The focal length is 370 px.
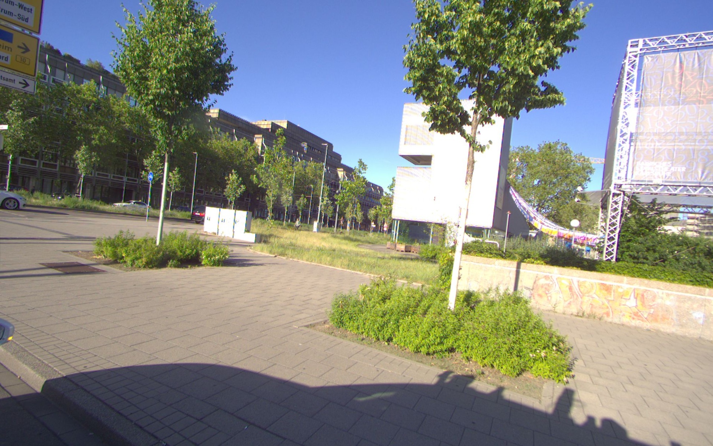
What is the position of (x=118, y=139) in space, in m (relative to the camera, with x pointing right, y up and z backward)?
(-34.69, 13.05, -53.01)

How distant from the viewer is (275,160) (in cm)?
2604

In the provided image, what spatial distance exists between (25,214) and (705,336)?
27521 mm

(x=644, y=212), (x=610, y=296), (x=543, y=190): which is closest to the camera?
(x=610, y=296)

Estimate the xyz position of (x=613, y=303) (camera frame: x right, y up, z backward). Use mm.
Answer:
(5183, -1370, -7439)

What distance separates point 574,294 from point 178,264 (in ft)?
27.8

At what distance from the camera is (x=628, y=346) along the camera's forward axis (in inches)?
223

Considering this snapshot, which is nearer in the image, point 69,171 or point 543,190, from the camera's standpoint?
point 69,171

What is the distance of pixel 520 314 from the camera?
170 inches

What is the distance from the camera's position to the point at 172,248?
846cm

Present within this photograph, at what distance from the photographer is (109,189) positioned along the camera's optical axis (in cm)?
6699

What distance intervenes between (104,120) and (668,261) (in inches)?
2691

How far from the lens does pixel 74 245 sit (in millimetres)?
9694

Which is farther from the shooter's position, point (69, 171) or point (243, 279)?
point (69, 171)

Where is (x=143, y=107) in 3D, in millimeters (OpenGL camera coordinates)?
(-4856, 2742, -8306)

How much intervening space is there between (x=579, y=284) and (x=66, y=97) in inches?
2565

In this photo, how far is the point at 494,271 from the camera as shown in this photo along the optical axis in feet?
28.1

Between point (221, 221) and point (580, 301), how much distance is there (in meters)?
17.0

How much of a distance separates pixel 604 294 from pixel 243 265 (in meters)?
8.14

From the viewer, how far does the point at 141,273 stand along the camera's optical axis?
697 centimetres

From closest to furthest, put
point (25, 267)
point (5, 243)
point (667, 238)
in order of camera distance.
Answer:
1. point (25, 267)
2. point (5, 243)
3. point (667, 238)

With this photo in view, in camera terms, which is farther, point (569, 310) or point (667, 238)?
point (667, 238)

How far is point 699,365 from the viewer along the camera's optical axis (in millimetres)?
5142
